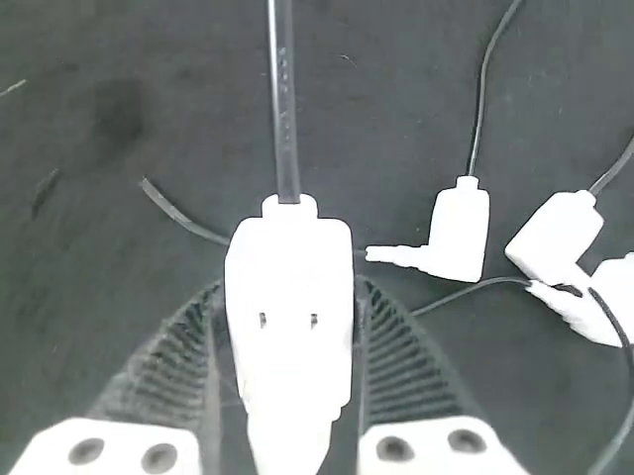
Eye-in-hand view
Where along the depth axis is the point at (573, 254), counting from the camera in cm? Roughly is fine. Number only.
25
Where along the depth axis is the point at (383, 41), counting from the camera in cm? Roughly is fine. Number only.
25
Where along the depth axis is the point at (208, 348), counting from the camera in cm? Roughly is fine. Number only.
10
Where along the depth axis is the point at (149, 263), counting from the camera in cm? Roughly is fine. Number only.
23
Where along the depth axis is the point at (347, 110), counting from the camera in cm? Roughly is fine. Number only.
25
